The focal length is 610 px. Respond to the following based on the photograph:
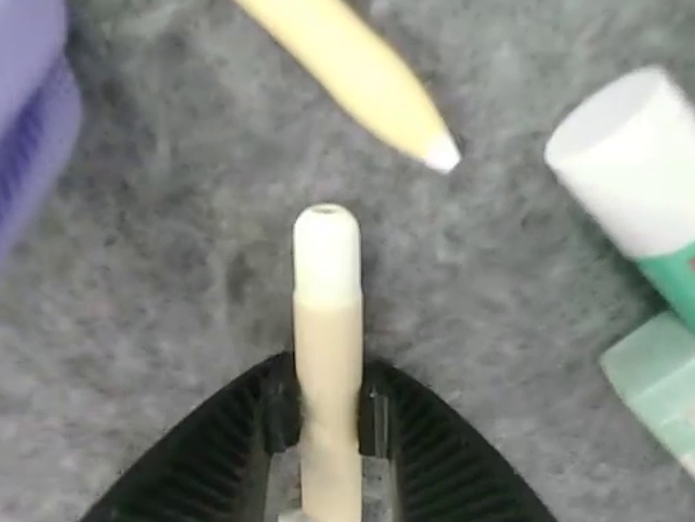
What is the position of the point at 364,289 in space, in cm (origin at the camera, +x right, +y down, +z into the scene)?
(0.3, 0.5, 11.0)

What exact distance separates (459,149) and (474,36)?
17mm

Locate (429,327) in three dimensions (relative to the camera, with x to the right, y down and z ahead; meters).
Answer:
(0.015, 0.012, 0.112)

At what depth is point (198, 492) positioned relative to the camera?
8.9cm

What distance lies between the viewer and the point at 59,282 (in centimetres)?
11.2

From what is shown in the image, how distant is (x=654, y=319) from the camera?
0.356ft

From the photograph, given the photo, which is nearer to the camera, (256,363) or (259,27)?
(259,27)

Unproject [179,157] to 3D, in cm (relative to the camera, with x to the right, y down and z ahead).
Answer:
(-2.7, -1.7, 10.2)

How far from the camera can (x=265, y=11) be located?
8.9 centimetres

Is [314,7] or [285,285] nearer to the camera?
[314,7]

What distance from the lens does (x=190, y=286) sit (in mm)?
111

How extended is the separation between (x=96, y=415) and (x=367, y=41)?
8.8 centimetres

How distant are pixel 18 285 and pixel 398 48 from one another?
0.257ft

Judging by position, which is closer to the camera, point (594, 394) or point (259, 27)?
point (259, 27)

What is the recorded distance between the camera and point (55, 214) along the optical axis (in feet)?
0.353

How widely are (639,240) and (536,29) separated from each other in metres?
0.035

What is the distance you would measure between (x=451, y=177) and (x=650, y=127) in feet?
0.101

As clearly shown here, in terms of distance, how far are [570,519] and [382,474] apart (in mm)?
41

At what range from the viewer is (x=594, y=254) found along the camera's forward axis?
104 millimetres

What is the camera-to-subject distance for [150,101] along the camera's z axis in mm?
99

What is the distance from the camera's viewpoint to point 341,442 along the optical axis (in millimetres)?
113
